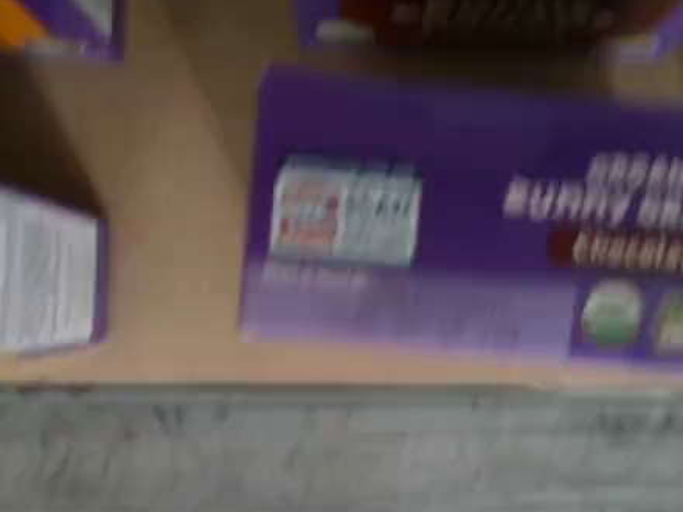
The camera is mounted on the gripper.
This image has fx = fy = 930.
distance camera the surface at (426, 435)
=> about 42.8 cm
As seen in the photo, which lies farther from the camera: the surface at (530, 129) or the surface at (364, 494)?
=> the surface at (364, 494)
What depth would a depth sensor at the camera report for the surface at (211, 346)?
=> about 36.0 cm
